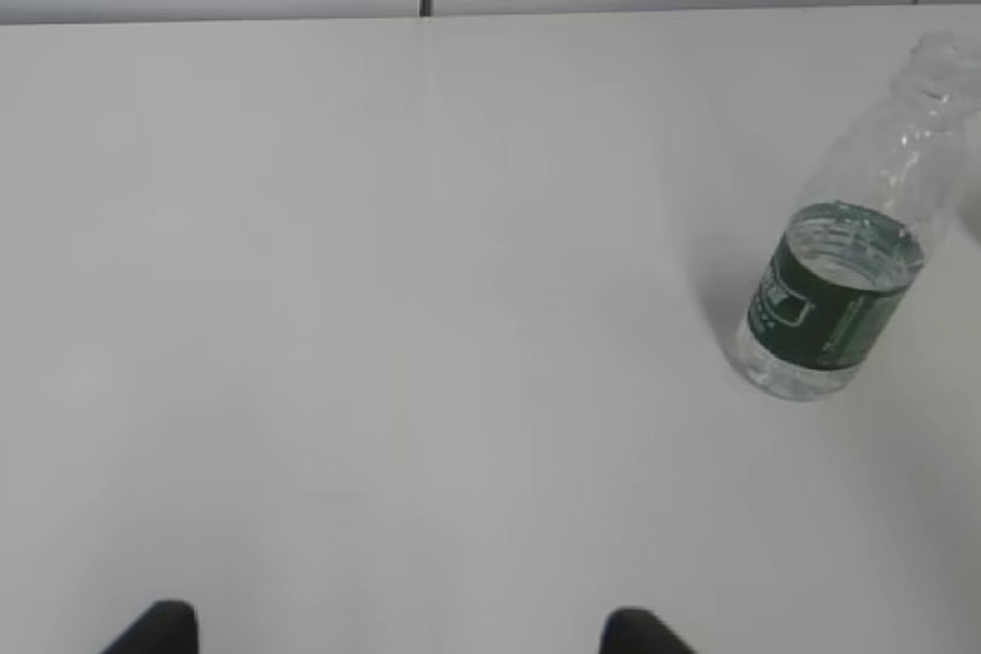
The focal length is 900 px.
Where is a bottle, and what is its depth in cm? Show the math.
Position in the image: (872, 217)
Edges: (814, 180), (929, 253)
Apparent size = sqrt((929 - 814)^2 + (253 - 180)^2) = 136 px
Actual size ≈ 5.3 cm
Distance from the camera = focal length * actual size / apparent size = 900 * 5.3 / 136 = 35.1 cm
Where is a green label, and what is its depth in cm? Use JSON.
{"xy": [815, 322], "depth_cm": 39.2}
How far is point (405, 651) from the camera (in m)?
0.350
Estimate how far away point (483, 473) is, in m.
0.406
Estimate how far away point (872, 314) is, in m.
0.380
